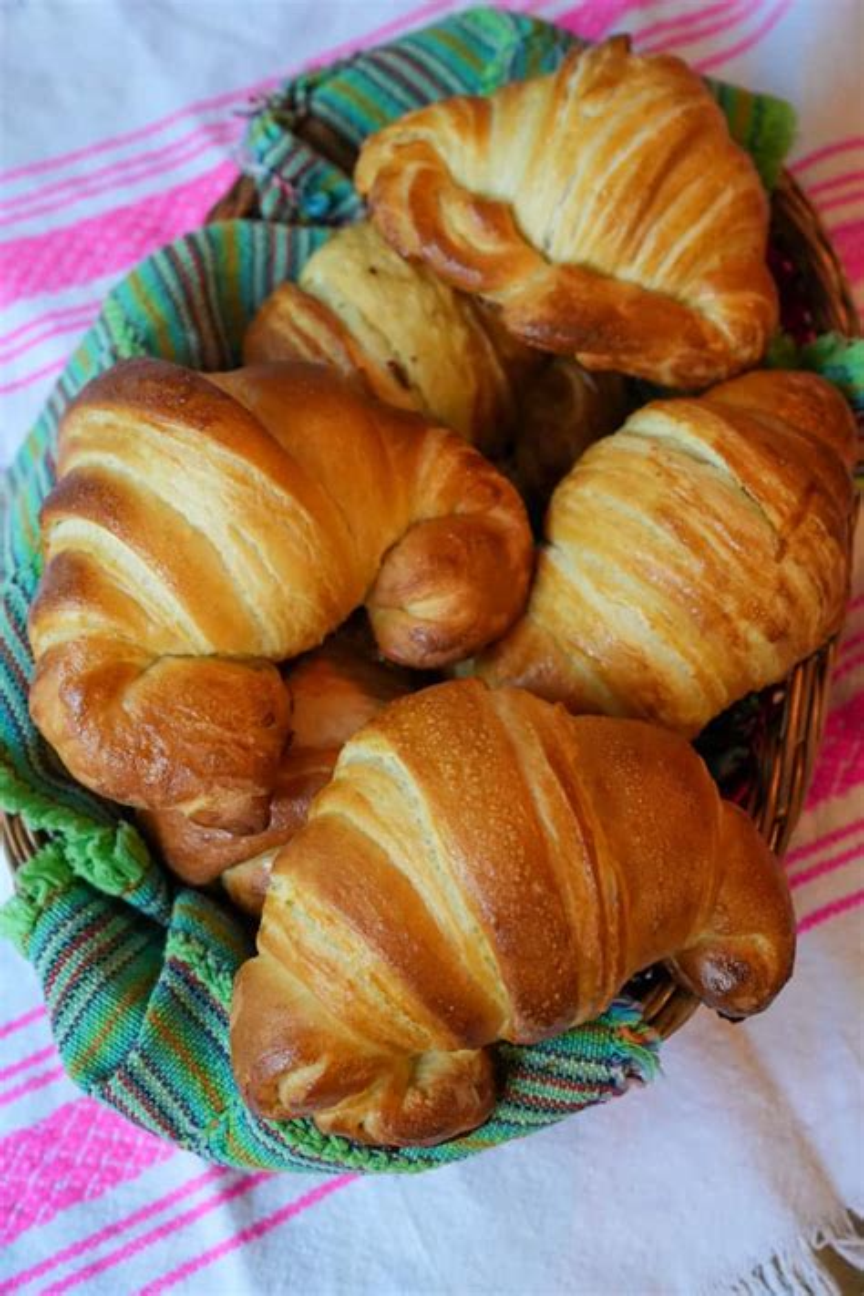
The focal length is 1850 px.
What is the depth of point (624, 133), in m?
0.487
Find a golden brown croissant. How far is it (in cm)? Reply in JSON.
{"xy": [489, 905], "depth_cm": 39.6}
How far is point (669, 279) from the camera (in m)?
0.492
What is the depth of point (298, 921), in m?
0.408
